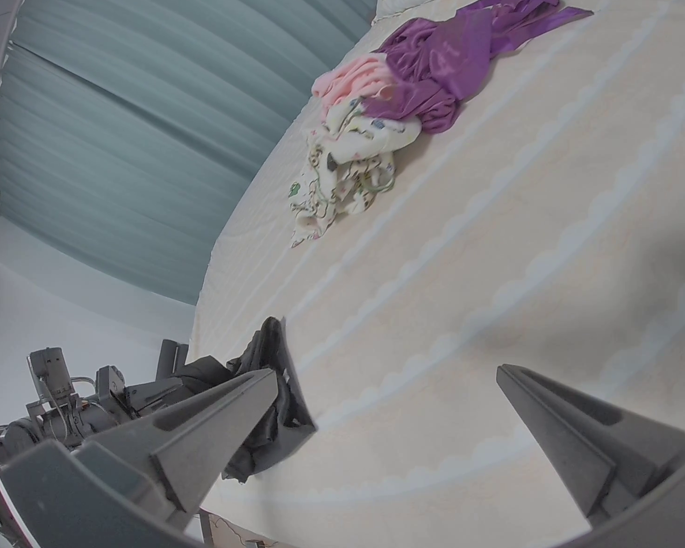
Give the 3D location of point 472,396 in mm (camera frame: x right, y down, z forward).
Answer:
(81, 82, 135)

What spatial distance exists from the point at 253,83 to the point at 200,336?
137.8cm

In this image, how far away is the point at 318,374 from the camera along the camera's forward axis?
270mm

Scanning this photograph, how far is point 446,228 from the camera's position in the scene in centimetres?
19.3

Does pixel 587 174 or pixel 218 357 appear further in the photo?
pixel 218 357

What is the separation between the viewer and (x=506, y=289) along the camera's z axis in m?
0.138

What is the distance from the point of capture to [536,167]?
0.137 meters

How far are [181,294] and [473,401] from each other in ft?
9.530

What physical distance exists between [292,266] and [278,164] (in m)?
0.632

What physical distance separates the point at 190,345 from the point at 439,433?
1.261 m

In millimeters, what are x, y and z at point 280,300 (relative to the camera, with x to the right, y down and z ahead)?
(-106, 45, 411)

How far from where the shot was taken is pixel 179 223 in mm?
1802

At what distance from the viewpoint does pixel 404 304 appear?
205 mm

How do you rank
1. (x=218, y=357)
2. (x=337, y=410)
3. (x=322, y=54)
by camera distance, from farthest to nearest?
(x=322, y=54)
(x=218, y=357)
(x=337, y=410)

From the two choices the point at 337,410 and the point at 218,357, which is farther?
the point at 218,357

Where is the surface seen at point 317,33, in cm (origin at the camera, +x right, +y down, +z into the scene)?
(-19.4, -133.4, 99.0)

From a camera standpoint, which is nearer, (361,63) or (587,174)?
(587,174)

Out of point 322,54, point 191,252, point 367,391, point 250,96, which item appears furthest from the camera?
point 191,252

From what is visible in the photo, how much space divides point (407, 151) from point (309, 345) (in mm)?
271

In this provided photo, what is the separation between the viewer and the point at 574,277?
104 mm

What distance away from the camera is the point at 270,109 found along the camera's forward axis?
1297mm

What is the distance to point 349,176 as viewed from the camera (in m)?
0.265

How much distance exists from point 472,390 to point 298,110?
1652 mm
